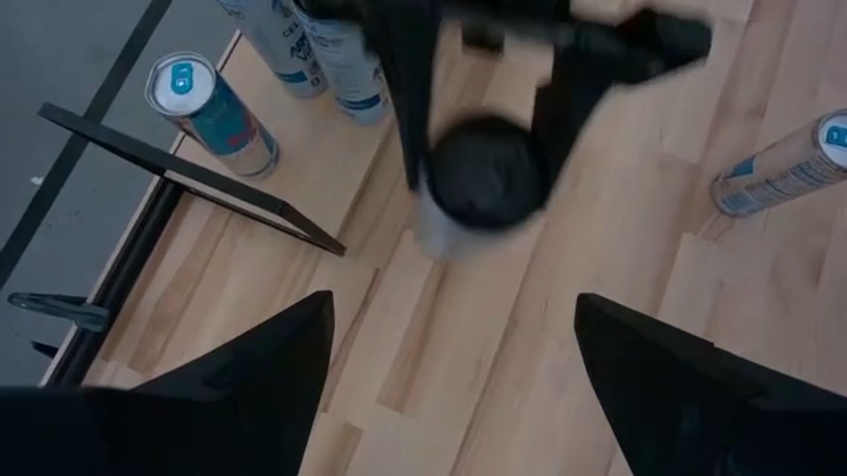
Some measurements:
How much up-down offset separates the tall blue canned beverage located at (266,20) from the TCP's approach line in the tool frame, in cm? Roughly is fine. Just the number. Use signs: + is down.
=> -10
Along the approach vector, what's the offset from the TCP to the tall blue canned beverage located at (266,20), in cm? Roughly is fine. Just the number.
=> 27
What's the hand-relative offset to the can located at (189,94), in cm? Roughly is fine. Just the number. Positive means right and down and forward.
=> (-18, -5, 23)
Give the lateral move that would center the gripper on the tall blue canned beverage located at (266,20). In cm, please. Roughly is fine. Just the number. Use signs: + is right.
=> -14
